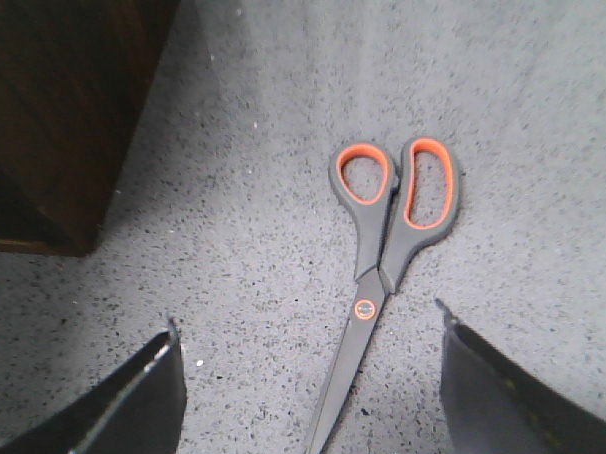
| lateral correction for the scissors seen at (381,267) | Right. |
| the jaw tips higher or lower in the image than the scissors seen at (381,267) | Lower. |
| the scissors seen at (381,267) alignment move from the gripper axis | 3.8 cm to the right and 4.0 cm down. |
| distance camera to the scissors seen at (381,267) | 26.2 cm. |
